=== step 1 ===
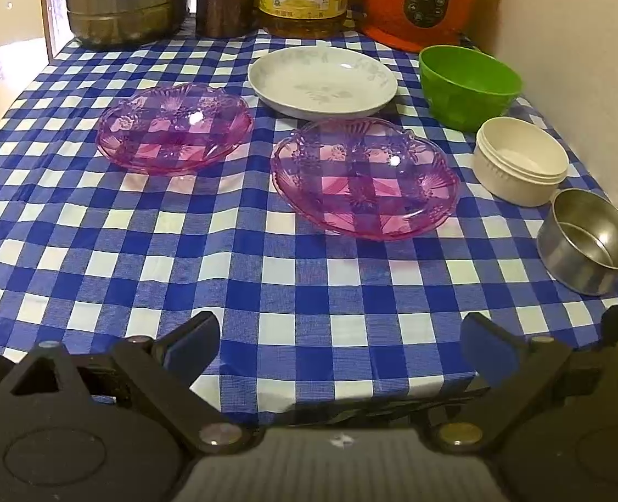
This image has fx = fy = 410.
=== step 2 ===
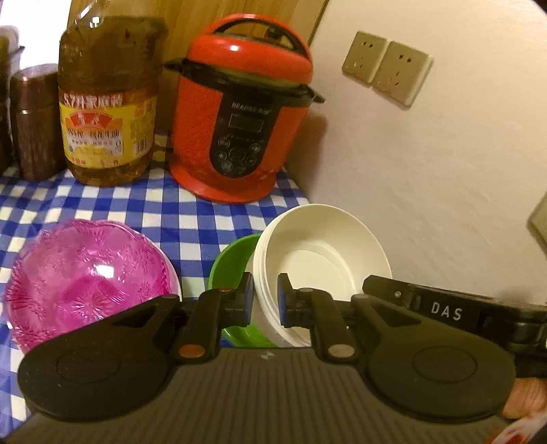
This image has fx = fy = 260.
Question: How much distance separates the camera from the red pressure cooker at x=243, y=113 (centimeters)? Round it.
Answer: approx. 30cm

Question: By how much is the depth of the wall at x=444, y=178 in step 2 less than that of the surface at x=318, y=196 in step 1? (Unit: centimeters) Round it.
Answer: 16cm

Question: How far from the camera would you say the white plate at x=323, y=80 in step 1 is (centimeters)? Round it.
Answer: approx. 56cm

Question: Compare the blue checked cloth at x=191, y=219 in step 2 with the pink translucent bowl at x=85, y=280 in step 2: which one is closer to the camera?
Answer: the pink translucent bowl

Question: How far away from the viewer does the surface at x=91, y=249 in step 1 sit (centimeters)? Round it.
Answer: approx. 35cm

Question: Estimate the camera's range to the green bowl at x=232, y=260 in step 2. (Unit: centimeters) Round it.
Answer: approx. 26cm

